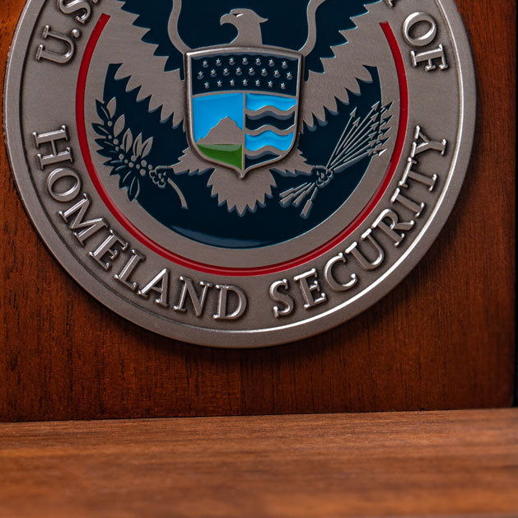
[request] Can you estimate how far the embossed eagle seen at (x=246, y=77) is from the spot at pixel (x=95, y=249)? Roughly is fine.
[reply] Looks like 4 cm.
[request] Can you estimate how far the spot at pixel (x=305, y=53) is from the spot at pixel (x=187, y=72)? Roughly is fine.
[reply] Looks like 2 cm.
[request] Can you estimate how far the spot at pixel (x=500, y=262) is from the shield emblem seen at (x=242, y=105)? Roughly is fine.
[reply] Looks like 5 cm.
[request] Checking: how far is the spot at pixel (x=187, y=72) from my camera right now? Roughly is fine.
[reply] Roughly 30 cm.
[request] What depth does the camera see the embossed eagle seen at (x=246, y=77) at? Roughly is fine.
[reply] It's about 30 cm away.
